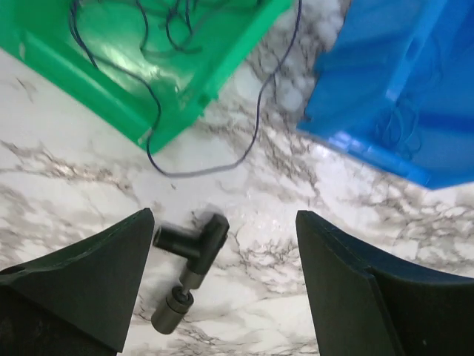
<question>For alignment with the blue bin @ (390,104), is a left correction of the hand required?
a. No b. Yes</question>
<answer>a. No</answer>
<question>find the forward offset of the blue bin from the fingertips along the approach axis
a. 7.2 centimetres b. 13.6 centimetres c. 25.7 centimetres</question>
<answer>a. 7.2 centimetres</answer>
